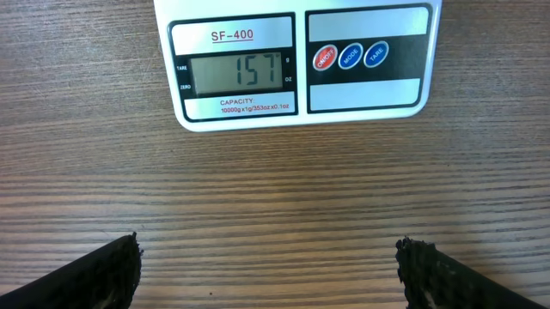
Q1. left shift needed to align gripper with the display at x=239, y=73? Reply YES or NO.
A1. YES

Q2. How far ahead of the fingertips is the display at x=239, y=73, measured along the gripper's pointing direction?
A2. 91 millimeters

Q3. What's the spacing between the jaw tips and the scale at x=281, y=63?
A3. 105 millimeters

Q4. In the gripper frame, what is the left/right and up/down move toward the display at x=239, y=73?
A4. left by 20 millimeters; up by 44 millimeters

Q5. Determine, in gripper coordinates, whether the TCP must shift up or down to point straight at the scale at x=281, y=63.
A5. up

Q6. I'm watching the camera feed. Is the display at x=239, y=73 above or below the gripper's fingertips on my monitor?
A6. above

